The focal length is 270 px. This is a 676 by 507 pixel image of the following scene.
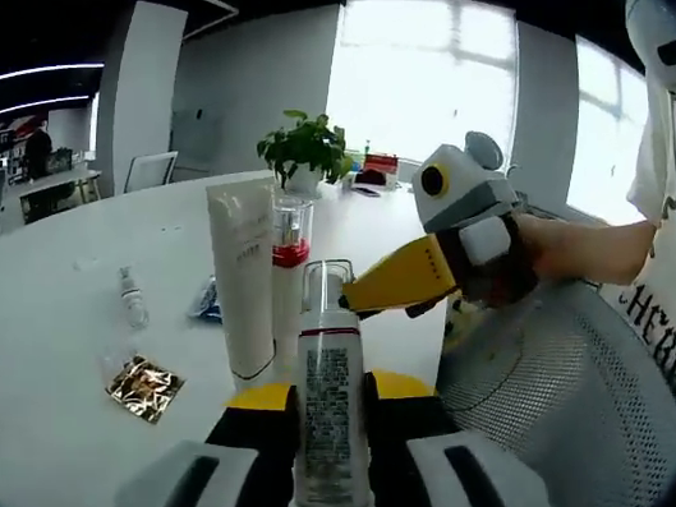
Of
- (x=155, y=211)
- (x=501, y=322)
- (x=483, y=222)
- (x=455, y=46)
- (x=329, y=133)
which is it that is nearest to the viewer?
(x=483, y=222)

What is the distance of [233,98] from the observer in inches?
99.89

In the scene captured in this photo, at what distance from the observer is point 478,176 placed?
0.167m

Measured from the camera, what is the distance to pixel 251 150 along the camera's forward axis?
268.4 centimetres

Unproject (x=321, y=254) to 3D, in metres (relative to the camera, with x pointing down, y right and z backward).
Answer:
(0.002, -0.032, -0.523)

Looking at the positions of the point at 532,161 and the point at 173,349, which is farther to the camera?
the point at 532,161

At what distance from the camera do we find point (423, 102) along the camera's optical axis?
203.3cm

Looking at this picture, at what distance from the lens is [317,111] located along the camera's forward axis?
234.6 cm

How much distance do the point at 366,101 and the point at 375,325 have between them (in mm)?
2396

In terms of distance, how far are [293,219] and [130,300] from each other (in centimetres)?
24.5

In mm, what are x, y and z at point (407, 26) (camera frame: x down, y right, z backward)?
(-2102, 666, -1780)

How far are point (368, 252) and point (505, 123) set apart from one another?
2.189 meters

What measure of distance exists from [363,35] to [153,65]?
2134 millimetres

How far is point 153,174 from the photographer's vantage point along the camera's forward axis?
108.3 cm

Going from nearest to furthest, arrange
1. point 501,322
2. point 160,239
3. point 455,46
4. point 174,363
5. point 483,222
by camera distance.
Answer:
point 483,222
point 174,363
point 501,322
point 160,239
point 455,46

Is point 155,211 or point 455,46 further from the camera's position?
point 455,46

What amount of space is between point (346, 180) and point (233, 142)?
2.112 meters

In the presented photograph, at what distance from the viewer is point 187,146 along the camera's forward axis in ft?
9.560

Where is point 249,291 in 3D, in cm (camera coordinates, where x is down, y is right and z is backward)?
(2.6, -5.8, -17.2)

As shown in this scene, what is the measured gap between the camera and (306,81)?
2.271m

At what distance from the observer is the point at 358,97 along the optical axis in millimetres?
2212

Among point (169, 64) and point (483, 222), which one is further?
point (169, 64)

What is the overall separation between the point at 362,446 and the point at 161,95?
318.7 centimetres
